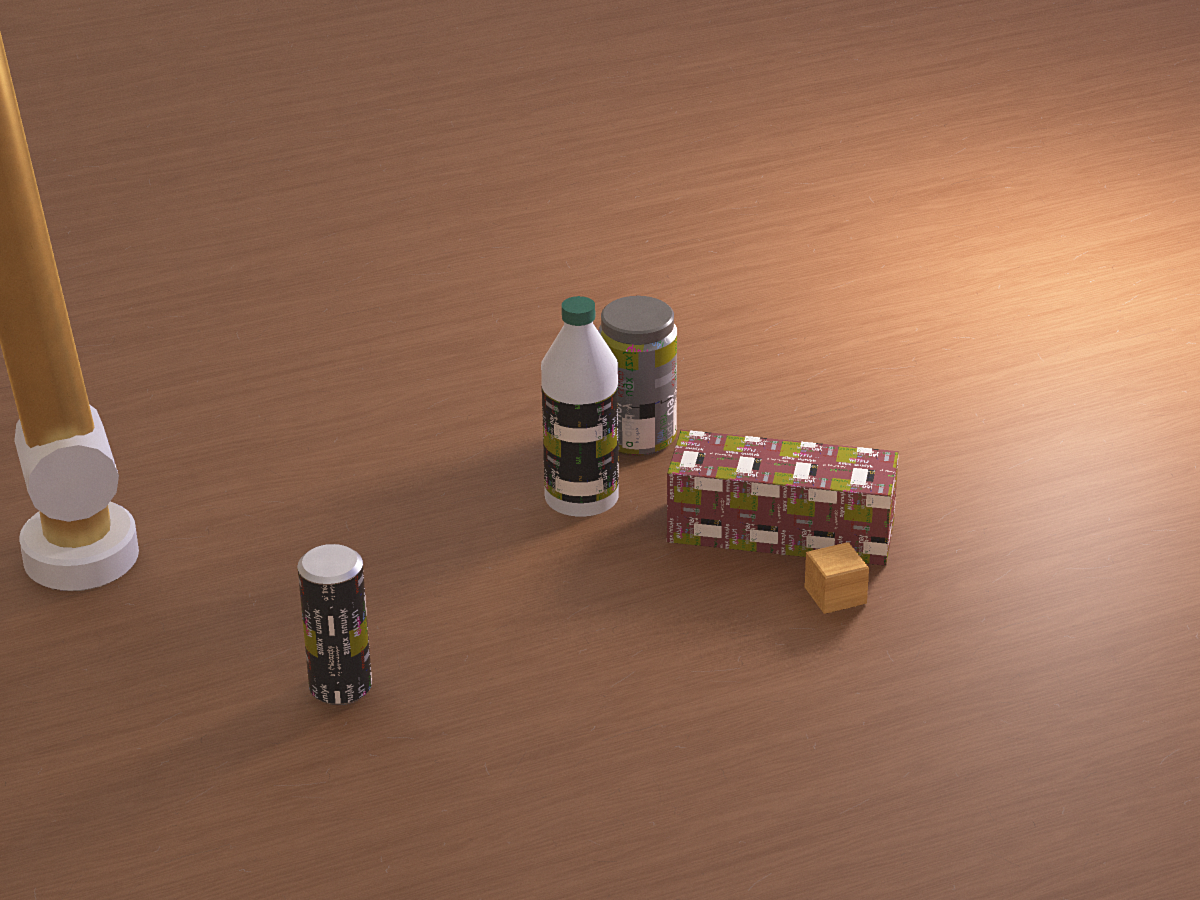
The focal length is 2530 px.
Q: Would you say the bottle @ <580, 416> sits under 3 meters away from the camera?
A: yep
Q: Which is farther out, the block @ <836, 577> or pixel <743, 252>?
A: pixel <743, 252>
Q: From the camera's viewpoint, is the can @ <335, 624> closer in than pixel <228, 482>?
A: yep
Q: Depth estimate for the box @ <780, 495>, please.
A: 2.25 meters
Q: Calculate the distance from the box @ <780, 495> to the can @ <335, 624>.
A: 0.43 meters
Q: I want to know how far pixel <646, 368> is from the camera.
A: 2.36 meters
